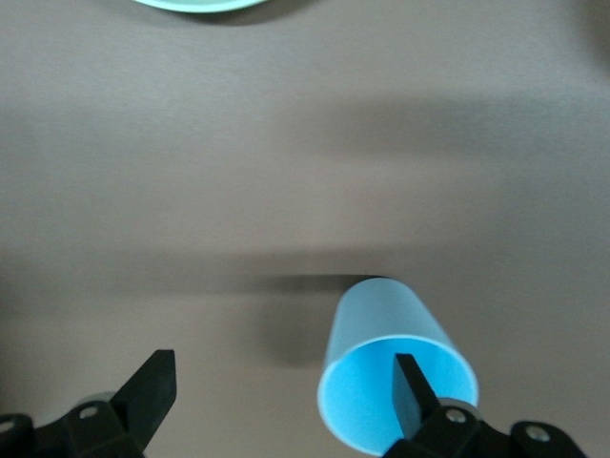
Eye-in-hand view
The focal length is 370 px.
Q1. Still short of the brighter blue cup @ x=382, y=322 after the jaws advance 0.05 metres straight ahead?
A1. nope

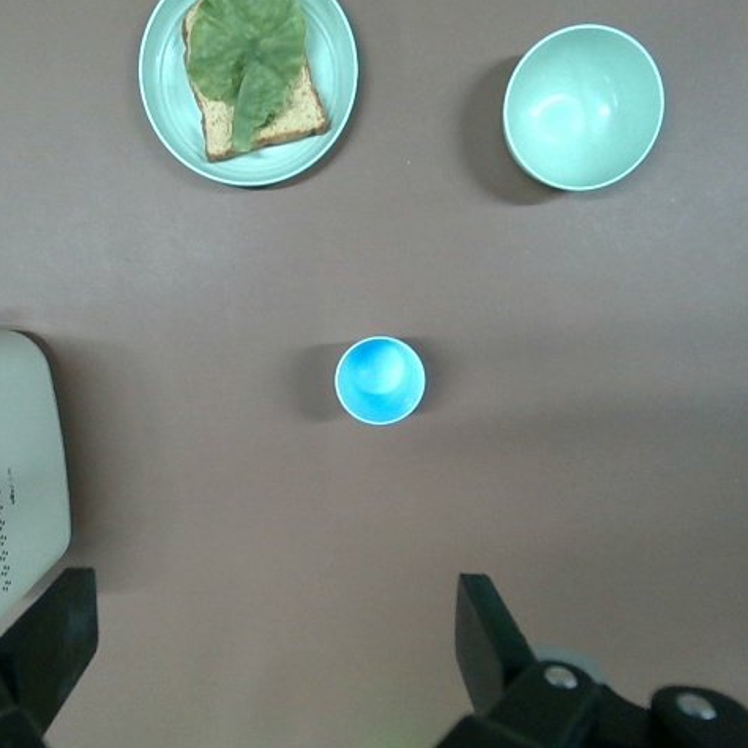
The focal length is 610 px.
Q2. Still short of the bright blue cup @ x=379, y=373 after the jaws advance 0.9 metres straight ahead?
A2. nope

